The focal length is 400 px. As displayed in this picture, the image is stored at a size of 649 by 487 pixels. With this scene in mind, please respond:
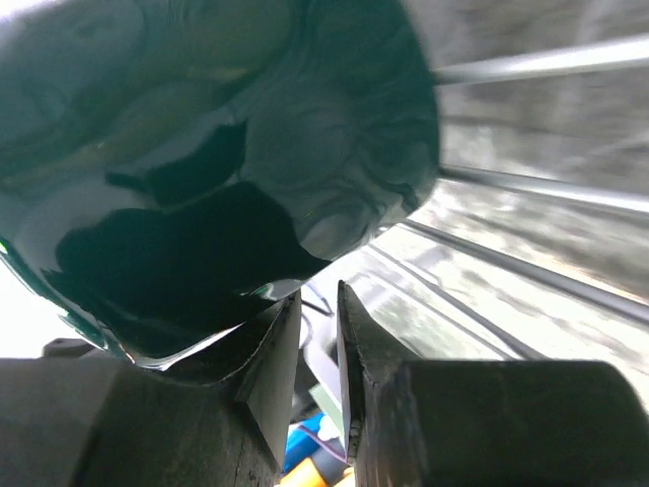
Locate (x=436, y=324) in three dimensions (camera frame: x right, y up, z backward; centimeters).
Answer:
(8.0, -6.3, -30.3)

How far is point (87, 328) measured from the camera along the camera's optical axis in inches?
3.25

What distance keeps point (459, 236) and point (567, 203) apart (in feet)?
0.240

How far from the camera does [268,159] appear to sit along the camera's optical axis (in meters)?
0.083

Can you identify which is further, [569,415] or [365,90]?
[365,90]

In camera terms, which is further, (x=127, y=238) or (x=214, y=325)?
(x=214, y=325)

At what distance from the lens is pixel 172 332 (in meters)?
0.091

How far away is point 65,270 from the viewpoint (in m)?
0.074

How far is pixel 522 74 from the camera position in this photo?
11.7 cm

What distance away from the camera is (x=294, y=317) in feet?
0.459

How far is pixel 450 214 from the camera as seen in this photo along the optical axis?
196 mm

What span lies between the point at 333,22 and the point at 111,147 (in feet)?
0.150

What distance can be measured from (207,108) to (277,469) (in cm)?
10.2

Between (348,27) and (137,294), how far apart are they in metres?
0.068

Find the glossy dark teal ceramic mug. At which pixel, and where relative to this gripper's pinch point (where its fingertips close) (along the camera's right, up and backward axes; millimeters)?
(204, 152), offset (-19, 35, 74)

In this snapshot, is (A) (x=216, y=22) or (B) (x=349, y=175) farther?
(B) (x=349, y=175)

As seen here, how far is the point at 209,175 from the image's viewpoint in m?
0.078

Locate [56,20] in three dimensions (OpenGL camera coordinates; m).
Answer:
(-0.044, 0.035, -0.062)
